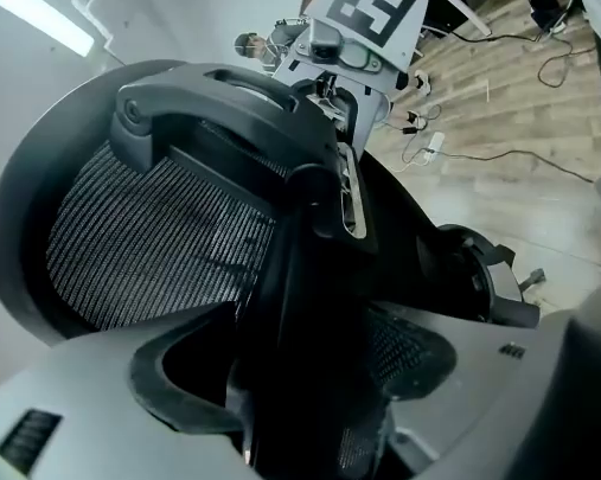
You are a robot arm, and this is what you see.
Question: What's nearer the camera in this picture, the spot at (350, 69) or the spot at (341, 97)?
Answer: The spot at (350, 69) is closer to the camera.

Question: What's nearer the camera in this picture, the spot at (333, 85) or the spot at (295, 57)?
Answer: The spot at (295, 57) is closer to the camera.

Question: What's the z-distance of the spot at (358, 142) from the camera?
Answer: Roughly 17.2 centimeters from the viewpoint.

